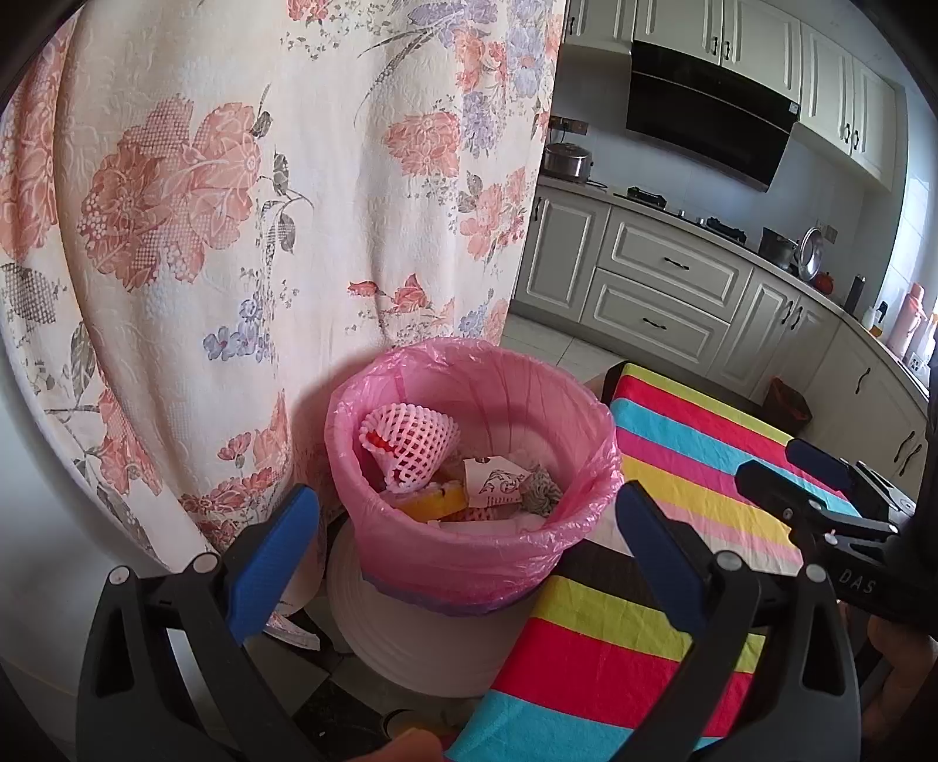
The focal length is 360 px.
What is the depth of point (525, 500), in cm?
34.8
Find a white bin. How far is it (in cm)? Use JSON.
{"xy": [422, 633], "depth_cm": 30.1}
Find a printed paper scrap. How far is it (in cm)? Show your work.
Position in the image: (496, 481)
Edges: (464, 484), (528, 479)
Apparent size = √((528 − 464)² + (484 − 479)²) = 64 px
Actual size ≈ 6.2 cm
Distance = focal length × actual size ÷ apparent size = 360 × 6.2 ÷ 64 = 34.9 cm
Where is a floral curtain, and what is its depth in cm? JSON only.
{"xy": [235, 206], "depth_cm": 14.0}
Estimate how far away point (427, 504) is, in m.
0.31
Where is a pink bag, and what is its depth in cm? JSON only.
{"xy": [469, 563], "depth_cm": 20.6}
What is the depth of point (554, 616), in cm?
23.4
